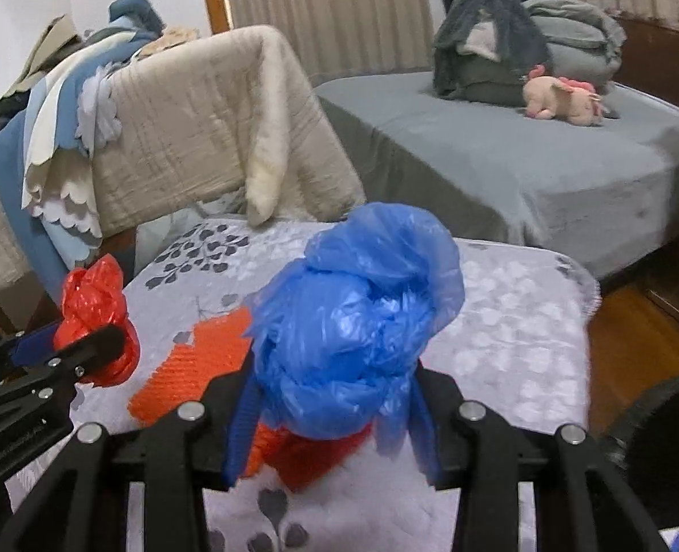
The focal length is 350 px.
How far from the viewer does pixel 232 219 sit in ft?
1.822

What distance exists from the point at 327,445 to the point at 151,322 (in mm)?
276

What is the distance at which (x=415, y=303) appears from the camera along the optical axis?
0.093 metres

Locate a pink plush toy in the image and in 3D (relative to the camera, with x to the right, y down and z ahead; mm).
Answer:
[565,98], at (749, -573, 862)

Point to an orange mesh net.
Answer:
(194, 366)

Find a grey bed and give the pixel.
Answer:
(530, 171)

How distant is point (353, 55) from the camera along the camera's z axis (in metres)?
2.169

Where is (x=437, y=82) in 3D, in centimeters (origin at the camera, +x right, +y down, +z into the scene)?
(43.0, -82.9, 130.2)

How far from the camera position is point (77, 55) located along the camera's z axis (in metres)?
0.410

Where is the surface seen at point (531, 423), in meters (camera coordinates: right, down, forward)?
(0.148, 0.115, 0.222)

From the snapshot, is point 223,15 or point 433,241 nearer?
point 433,241

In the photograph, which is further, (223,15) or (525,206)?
(223,15)

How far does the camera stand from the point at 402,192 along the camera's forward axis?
99.9 centimetres

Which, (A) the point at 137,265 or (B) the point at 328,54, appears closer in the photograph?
(A) the point at 137,265

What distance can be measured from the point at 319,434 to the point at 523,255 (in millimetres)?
365

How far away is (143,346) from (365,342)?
0.362 m

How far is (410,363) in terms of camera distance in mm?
92

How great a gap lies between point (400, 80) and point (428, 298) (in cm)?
191.0

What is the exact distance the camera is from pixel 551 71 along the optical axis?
94.8cm

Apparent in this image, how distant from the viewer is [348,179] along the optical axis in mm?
668

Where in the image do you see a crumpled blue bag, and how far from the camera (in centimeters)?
[353, 320], 8.8 centimeters
